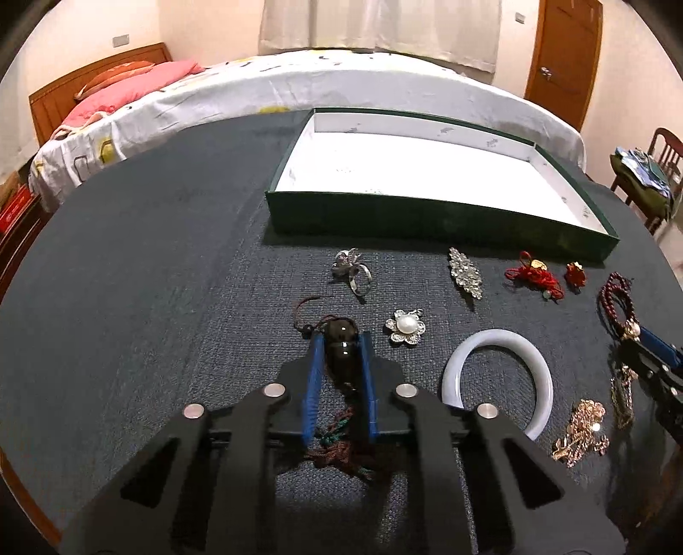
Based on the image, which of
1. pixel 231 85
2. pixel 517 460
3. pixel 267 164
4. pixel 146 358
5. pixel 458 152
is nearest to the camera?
pixel 517 460

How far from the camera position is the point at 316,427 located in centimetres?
10.3

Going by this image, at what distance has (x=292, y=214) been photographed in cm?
16.7

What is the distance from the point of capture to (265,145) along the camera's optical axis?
0.944 feet

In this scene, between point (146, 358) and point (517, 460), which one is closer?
point (517, 460)

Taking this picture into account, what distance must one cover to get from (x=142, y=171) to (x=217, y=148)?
0.388 feet

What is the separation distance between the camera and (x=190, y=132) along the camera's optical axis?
383mm

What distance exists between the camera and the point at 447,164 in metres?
0.26

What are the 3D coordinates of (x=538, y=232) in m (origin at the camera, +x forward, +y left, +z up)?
(0.158, -0.150, 0.033)

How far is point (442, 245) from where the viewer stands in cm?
17.6

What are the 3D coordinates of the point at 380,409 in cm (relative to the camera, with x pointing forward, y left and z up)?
(7.1, -1.1, -3.9)

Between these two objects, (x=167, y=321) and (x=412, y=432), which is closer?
(x=412, y=432)

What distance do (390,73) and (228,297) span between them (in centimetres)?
54.0

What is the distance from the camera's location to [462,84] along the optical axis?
1.357 feet

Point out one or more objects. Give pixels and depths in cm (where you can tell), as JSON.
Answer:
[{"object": "rhinestone brooch", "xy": [465, 273], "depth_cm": 15.2}, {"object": "green box", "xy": [427, 220], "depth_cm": 16.2}, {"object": "dark table cloth", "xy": [150, 278], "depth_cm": 15.4}, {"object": "dark gourd-shaped pendant", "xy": [340, 352], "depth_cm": 11.1}, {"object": "pearl flower brooch", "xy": [406, 328], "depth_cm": 13.0}, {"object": "white bangle", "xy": [497, 384]}]

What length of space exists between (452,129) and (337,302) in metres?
0.29

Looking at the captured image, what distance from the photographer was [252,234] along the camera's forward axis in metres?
0.18

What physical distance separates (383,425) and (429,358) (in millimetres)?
69
